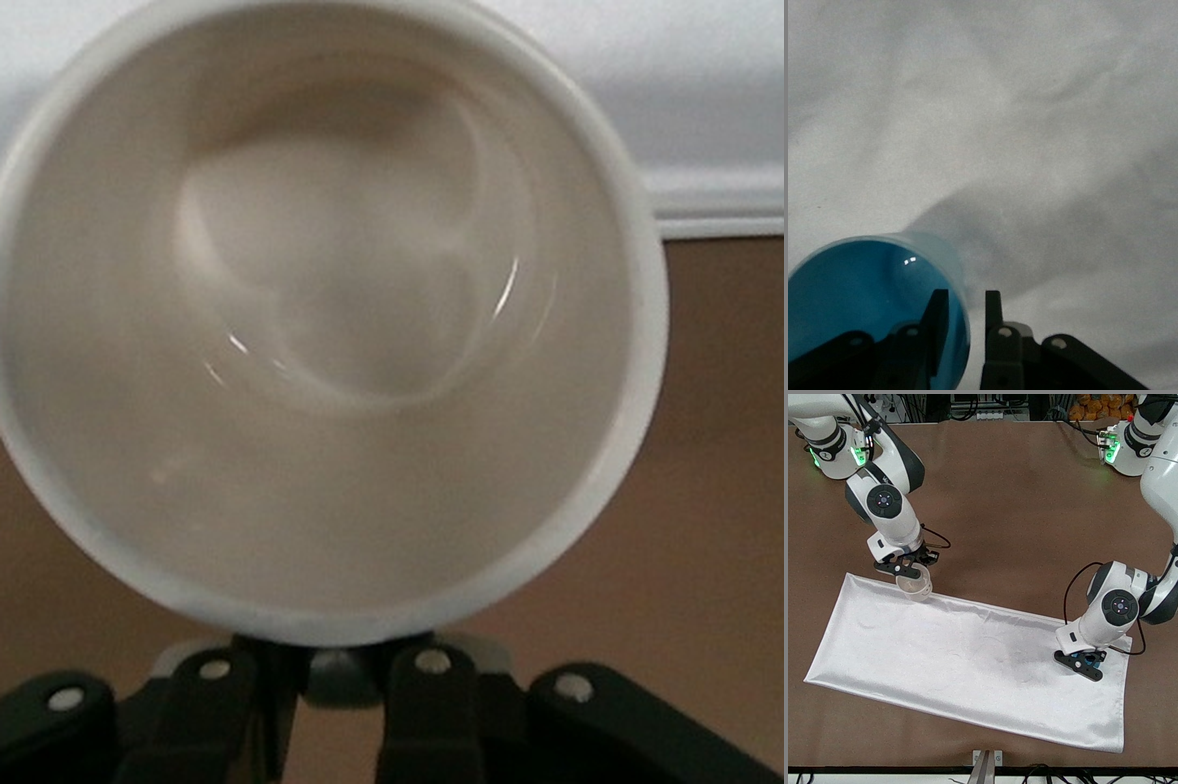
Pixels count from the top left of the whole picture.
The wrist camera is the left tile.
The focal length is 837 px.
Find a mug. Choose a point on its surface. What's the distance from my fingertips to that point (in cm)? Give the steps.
Where the fingertips would meet: pixel (344, 595), depth ≈ 16.4 cm
Mug: pixel (319, 300), depth ≈ 18.6 cm
Ahead = object depth - fingertip depth = 18.6 - 16.4 = 2.2 cm
Right of the fingertips ≈ -0.7 cm
Down from the fingertips ≈ -5.8 cm
Distance = sqrt(ahead^2 + right^2 + down^2) = sqrt(2.2^2 + (-0.7)^2 + (-5.8)^2) = 6.2 cm
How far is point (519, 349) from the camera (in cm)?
17.4
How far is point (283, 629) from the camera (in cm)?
12.1
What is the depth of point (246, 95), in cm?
17.0
